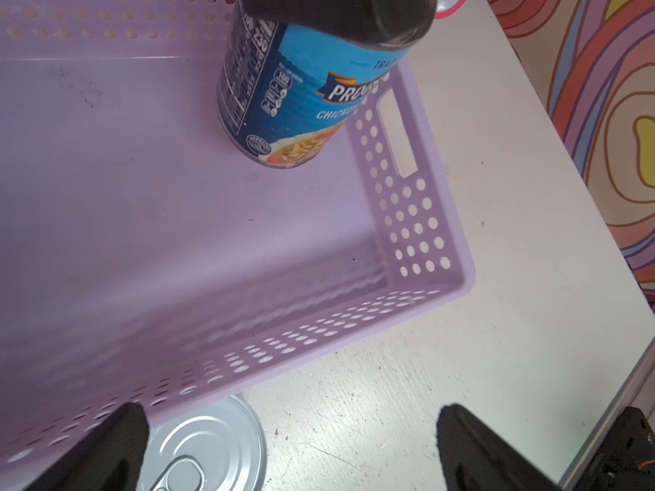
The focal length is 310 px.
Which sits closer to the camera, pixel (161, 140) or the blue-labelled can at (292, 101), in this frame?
The blue-labelled can at (292, 101) sits closer.
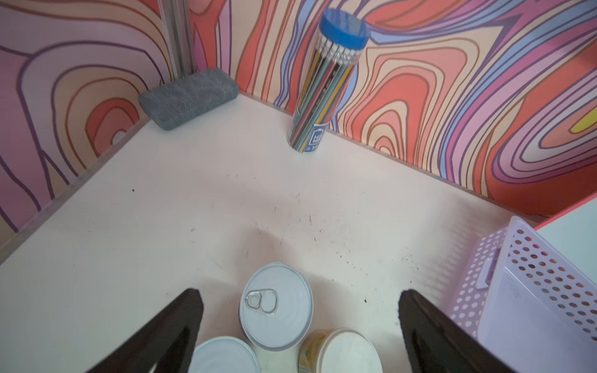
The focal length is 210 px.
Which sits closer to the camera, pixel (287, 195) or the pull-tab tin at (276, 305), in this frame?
The pull-tab tin at (276, 305) sits closer.
